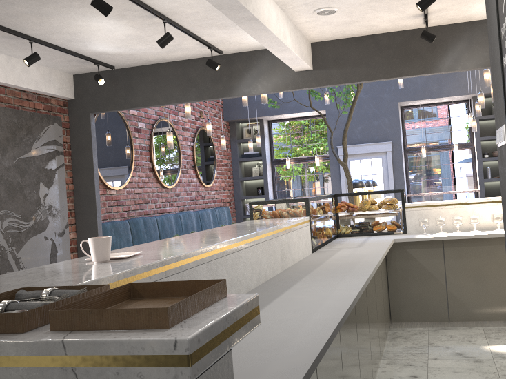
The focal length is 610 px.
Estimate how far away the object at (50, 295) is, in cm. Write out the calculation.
Endpoints: (15, 293), (86, 291)
True size ≈ 15.9 cm
Size in the image = √((86 − 15)² + (293 − 291)²) = 71 px
Depth = focal length × true size ÷ size in the image = 610 × 15.9 ÷ 71 = 136.6 cm
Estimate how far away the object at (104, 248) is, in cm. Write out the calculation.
Endpoints: (79, 244), (142, 252)
True size ≈ 25.1 cm
Size in the image = √((142 − 79)² + (252 − 244)²) = 64 px
Depth = focal length × true size ÷ size in the image = 610 × 25.1 ÷ 64 = 239.2 cm
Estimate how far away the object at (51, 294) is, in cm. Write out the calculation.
Endpoints: (15, 293), (86, 291)
True size ≈ 15.6 cm
Size in the image = √((86 − 15)² + (293 − 291)²) = 71 px
Depth = focal length × true size ÷ size in the image = 610 × 15.6 ÷ 71 = 134.0 cm
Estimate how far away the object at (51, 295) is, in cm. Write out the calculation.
Endpoints: (15, 295), (87, 291)
True size ≈ 15.8 cm
Size in the image = √((87 − 15)² + (295 − 291)²) = 72 px
Depth = focal length × true size ÷ size in the image = 610 × 15.8 ÷ 72 = 133.9 cm
